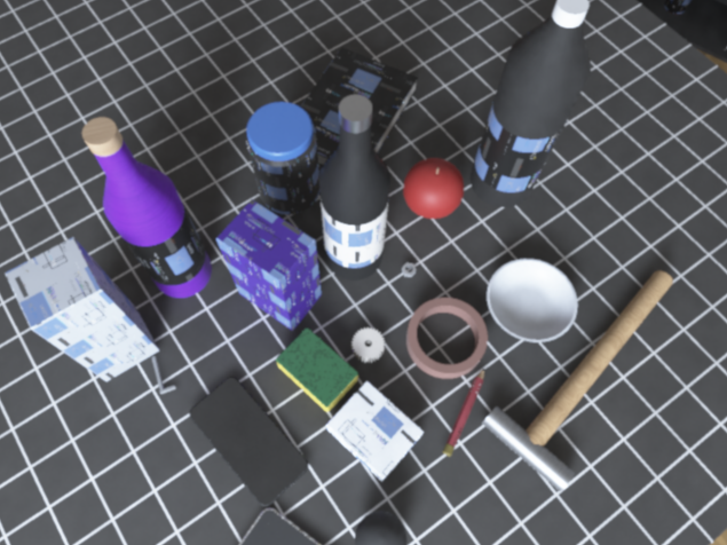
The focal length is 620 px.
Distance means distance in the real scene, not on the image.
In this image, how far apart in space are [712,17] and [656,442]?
6.934ft

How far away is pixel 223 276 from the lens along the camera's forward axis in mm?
816

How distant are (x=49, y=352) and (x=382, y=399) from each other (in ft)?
1.380

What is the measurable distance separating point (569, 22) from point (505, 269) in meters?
0.310

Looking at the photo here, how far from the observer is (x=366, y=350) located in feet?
2.504

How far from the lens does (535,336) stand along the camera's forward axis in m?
0.776

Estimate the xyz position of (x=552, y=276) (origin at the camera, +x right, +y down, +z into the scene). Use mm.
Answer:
(241, 5, 805)

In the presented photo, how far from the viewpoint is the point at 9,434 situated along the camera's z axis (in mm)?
727

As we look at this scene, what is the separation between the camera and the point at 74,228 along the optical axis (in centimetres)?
84.1

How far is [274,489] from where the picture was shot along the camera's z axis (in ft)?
2.299

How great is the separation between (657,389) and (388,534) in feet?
1.228

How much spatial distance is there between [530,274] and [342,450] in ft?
1.075

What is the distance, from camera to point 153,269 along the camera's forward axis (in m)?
0.723

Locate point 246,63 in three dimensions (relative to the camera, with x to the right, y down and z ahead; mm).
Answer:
(-182, -325, 964)

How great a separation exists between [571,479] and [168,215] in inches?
20.54

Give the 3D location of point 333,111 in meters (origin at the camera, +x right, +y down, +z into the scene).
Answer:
(-0.043, -0.232, 0.898)

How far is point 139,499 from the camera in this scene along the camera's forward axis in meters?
0.701

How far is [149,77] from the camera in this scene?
3.117ft
